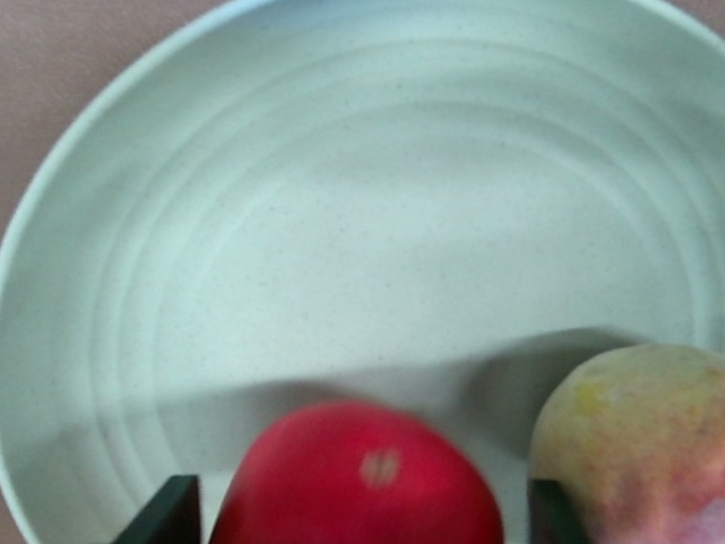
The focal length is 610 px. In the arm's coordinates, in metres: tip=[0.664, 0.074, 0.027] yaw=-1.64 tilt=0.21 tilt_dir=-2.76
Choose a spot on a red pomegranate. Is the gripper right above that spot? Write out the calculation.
Red pomegranate: at (350, 525)
Going straight down, the gripper lands at: (370, 497)
Gap right in the picture ≈ -0.005 m
Gap up in the picture ≈ 0.018 m, after correcting for the viewing angle (in raw pixels, the point is below the landing spot)
Picture right, in the arm's axes = (cos(yaw), sin(yaw)) = (cos(-1.64), sin(-1.64)) = (-0.069, -0.998)
Picture up, in the arm's axes = (-sin(yaw), cos(yaw)) = (0.998, -0.069)
Move = gap right × picture right + gap up × picture up = -0.005 × (-0.069, -0.998) + 0.018 × (0.998, -0.069) = (0.018, 0.004) m
Target = tip + move = (0.664, 0.074) + (0.018, 0.004) = (0.682, 0.078) m
Length of the move = √(0.018² + 0.004²) = 0.018 m
Lined up (within 0.02 m)? 0.018 < 0.02, so yes
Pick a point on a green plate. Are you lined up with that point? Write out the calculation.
Green plate: at (375, 163)
Going straight down, the gripper lands at: (370, 497)
Gap right in the picture ≈ 0.005 m
Gap up in the picture ≈ 0.087 m
Picture right, in the arm's axes = (cos(yaw), sin(yaw)) = (cos(-1.64), sin(-1.64)) = (-0.069, -0.998)
Picture up, in the arm's axes = (-sin(yaw), cos(yaw)) = (0.998, -0.069)
Move = gap right × picture right + gap up × picture up = 0.005 × (-0.069, -0.998) + 0.087 × (0.998, -0.069) = (0.086, -0.011) m
Target = tip + move = (0.664, 0.074) + (0.086, -0.011) = (0.750, 0.063) m
Length of the move = √(0.086² + (-0.011)²) = 0.087 m
Lined up (within 0.02 m)? 0.087 ≥ 0.02, so no
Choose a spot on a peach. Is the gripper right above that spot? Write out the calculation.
Peach: at (691, 462)
Going straight down, the gripper lands at: (370, 497)
Gap right in the picture ≈ 0.068 m
Gap up in the picture ≈ 0.029 m
Picture right, in the arm's axes = (cos(yaw), sin(yaw)) = (cos(-1.64), sin(-1.64)) = (-0.069, -0.998)
Picture up, in the arm's axes = (-sin(yaw), cos(yaw)) = (0.998, -0.069)
Move = gap right × picture right + gap up × picture up = 0.068 × (-0.069, -0.998) + 0.029 × (0.998, -0.069) = (0.024, -0.070) m
Target = tip + move = (0.664, 0.074) + (0.024, -0.070) = (0.688, 0.004) m
Length of the move = √(0.024² + (-0.070)²) = 0.074 m
Lined up (within 0.02 m)? 0.074 ≥ 0.02, so no
